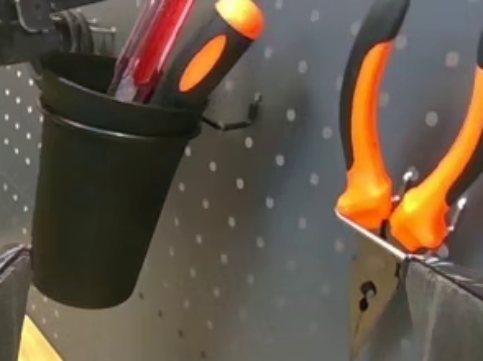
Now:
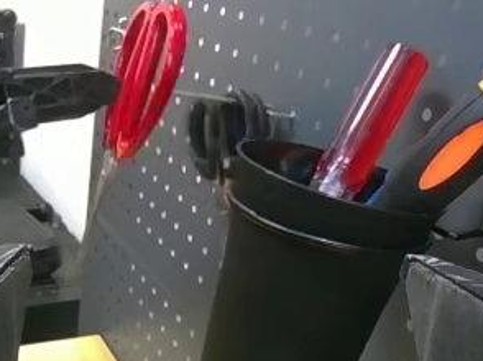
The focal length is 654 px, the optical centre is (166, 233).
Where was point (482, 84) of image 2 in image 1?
[218, 4]
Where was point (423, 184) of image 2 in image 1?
[182, 87]
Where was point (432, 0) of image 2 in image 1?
out of view
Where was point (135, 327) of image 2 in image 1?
[3, 233]
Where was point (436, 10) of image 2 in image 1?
out of view
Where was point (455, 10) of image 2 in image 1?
out of view
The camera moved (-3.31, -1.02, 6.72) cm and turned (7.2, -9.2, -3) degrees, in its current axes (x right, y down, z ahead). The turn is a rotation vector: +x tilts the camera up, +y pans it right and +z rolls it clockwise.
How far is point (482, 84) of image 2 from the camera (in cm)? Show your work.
Same point in image 1: (218, 4)
Lens distortion: small
Corrected for the turn = (218, 4) rotated by (-7.2, 9.2, 3) degrees = (332, 94)
Shift in x = 332 - 482 = -150 px
Pixels from centre = 332 - 166 = 166 px
Depth = (focal length * move right - pixels from centre * move ahead) / shift = (654 * (-3.31) - 166 * 6.72) / (-150) = (-2164.74 - 1115.52) / (-150) = -3280.26 / (-150) = 21.9 cm
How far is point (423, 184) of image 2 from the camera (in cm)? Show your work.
Same point in image 1: (182, 87)
Lens distortion: small
Corrected for the turn = (182, 87) rotated by (-7.2, 9.2, 3) degrees = (293, 173)
Shift in x = 293 - 423 = -130 px
Pixels from centre = 293 - 166 = 127 px
Depth = (focal length * move right - pixels from centre * move ahead) / shift = (654 * (-3.31) - 127 * 6.72) / (-130) = (-2164.74 - 853.44) / (-130) = -3018.18 / (-130) = 23.2 cm
